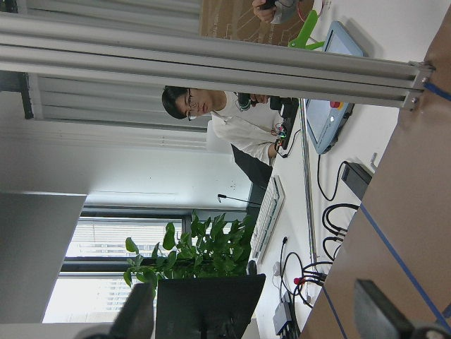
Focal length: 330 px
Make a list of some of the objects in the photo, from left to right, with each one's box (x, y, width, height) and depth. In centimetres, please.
- aluminum extrusion bar: [0, 13, 425, 94], 38.4 cm
- metal rod: [0, 45, 409, 62], 39.1 cm
- metal rod: [0, 13, 416, 67], 37.4 cm
- metal rod: [0, 32, 412, 56], 38.9 cm
- black computer monitor: [156, 274, 110, 65], 102.1 cm
- white keyboard: [250, 175, 35, 87], 129.0 cm
- black power adapter: [273, 292, 27, 47], 109.1 cm
- green clamp: [288, 10, 36, 40], 94.4 cm
- black power adapter: [341, 162, 31, 39], 72.5 cm

